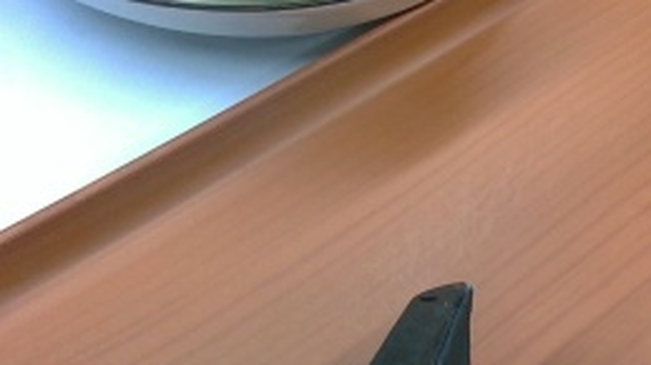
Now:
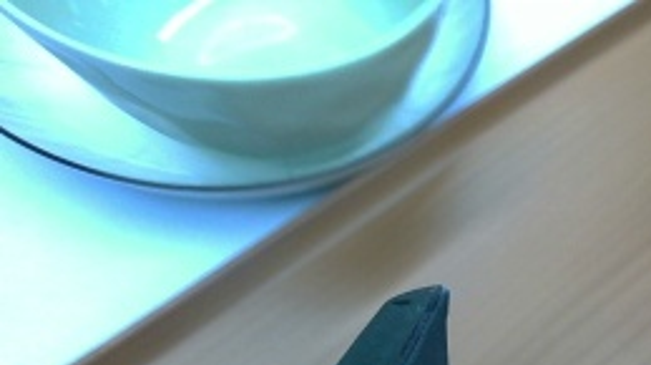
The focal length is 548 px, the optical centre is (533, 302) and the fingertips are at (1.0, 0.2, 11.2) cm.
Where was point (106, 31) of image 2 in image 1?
out of view
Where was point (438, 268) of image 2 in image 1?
[474, 141]
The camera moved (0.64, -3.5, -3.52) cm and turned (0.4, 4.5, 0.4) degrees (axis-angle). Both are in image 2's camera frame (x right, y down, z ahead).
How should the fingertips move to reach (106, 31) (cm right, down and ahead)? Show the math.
Same point in image 1: out of view, so can't triangulate
Depth: about 18.7 cm
Right of the camera: about -14.7 cm
Down from the camera: about -9.4 cm
From the fingertips = (right, down, depth) - fingertips = (-14.7, -9.4, 18.7) - (1.0, 0.2, 11.2) = (-15.7, -9.6, 7.5) cm
If I closed now, would that point be between the fingertips? no
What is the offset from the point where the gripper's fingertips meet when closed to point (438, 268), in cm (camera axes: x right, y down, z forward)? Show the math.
Same point in image 1: (474, 141)
Lens distortion: small
Corrected for the turn = (474, 141) rotated by (-0.4, -4.5, -0.4) degrees = (429, 144)
Shift in y = 144 - 268 = -124 px
Pixels from centre = 144 - 302 = -158 px
Depth = (focal length * move down - pixels from centre * move ahead) / shift = (548 * (-3.5) - (-158) * (-3.52)) / (-124) = (-1918 - 556.16) / (-124) = -2474.16 / (-124) = 20.0 cm
Right of the camera = (x - centre x) * depth / focal length = (438 - 533) * 20.0 / 548 = -3.5 cm
Down from the camera = (y - centre y) * depth / focal length = (268 - 302) * 20.0 / 548 = -1.2 cm
From the fingertips = (right, down, depth) - fingertips = (-3.5, -1.2, 20.0) - (1.0, 0.2, 11.2) = (-4.5, -1.4, 8.8) cm
If I closed now, would that point be between the fingertips? no
